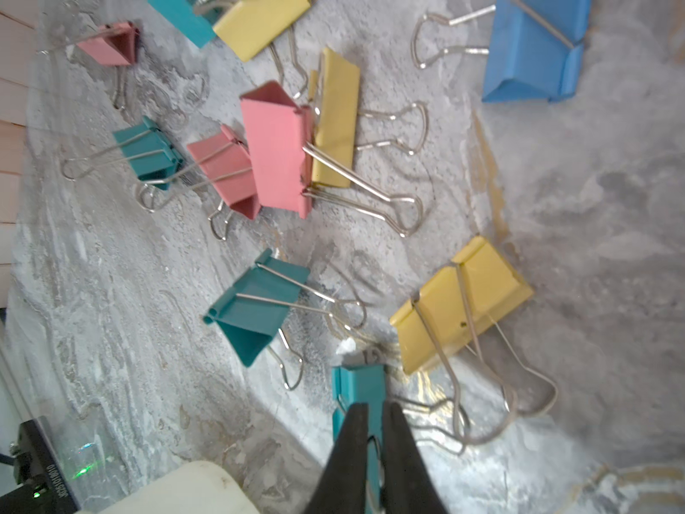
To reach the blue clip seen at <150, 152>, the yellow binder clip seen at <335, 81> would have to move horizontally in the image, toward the left.
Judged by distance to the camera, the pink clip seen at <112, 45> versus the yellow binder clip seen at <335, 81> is farther.
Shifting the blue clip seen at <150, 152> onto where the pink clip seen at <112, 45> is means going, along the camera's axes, 2 inches to the left, 3 inches up and 1 inch forward.
